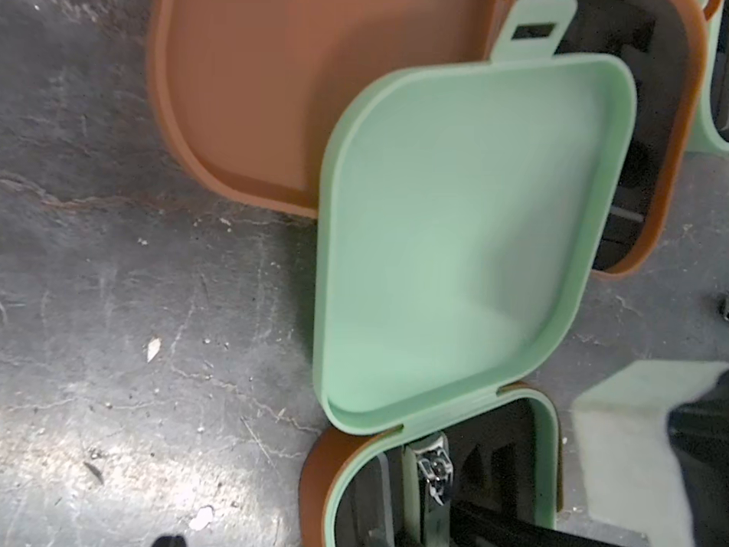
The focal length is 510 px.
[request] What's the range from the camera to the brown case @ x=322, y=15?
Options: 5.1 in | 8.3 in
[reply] 5.1 in
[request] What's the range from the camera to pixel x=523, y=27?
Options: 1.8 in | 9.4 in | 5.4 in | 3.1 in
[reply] 5.4 in
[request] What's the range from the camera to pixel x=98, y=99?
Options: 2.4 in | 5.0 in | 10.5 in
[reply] 5.0 in
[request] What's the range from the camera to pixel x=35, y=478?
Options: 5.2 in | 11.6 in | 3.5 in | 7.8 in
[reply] 5.2 in
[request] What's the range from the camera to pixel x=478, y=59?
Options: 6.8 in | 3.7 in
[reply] 6.8 in
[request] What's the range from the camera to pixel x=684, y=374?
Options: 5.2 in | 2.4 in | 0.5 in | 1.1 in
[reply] 5.2 in
